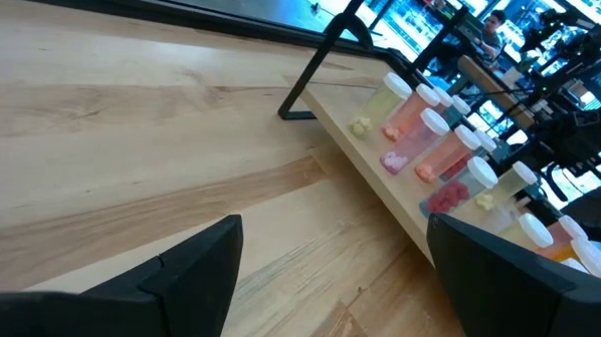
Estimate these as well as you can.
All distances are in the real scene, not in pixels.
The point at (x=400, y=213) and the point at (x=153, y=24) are 29.5 cm apart.
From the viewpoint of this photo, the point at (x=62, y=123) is 20.2 cm away.
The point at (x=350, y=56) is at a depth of 60.0 cm.
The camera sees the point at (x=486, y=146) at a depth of 32.1 cm.
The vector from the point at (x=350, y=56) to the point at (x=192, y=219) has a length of 48.6 cm.
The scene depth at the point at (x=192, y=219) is 20.8 cm.
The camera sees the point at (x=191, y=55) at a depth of 32.4 cm.
